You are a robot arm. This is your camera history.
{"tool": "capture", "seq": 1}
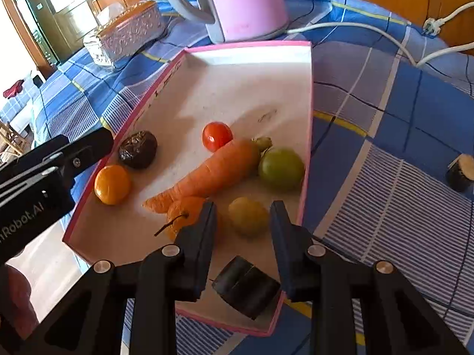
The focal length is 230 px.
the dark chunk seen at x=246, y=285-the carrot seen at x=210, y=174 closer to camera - The dark chunk
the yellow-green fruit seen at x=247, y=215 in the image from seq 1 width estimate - 1.1 in
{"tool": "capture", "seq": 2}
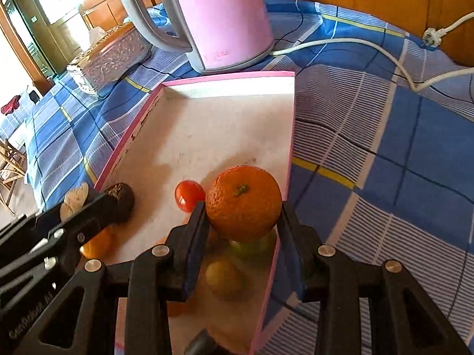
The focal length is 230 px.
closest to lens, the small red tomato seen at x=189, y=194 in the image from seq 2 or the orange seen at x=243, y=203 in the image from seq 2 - The orange
